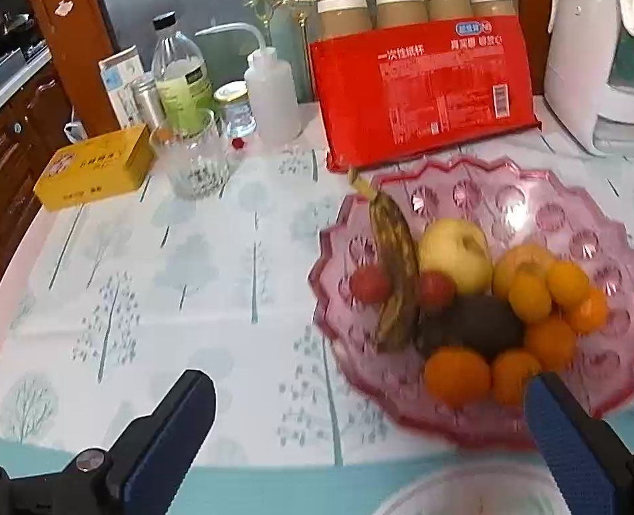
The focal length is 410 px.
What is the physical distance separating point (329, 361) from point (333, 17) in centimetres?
34.6

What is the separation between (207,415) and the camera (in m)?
0.109

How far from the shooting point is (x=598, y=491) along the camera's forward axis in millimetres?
60

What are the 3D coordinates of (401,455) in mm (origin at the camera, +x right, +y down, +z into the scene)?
(60, 147, 275)

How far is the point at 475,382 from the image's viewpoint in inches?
9.48

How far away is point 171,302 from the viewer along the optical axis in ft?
1.307

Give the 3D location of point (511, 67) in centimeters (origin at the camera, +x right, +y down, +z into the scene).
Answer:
(23.5, -24.0, 43.0)

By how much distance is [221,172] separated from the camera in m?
0.498

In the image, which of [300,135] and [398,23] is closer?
[398,23]

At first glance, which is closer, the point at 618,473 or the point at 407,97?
the point at 618,473

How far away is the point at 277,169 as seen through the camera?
0.510 metres

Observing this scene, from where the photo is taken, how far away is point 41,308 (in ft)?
1.377

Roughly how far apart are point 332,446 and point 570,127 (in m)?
0.499

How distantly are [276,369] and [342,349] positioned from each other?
0.093 meters

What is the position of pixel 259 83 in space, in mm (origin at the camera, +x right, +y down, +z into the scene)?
(-77, -218, 481)

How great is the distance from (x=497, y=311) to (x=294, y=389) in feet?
0.562

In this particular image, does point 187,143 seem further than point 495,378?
Yes

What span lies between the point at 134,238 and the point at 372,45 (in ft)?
1.155

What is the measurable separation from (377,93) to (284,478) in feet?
1.254

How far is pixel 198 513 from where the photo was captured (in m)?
0.263

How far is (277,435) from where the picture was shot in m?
0.299

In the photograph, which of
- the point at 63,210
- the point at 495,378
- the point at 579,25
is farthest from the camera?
the point at 63,210

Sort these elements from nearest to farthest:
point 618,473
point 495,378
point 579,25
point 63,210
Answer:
point 618,473
point 495,378
point 579,25
point 63,210
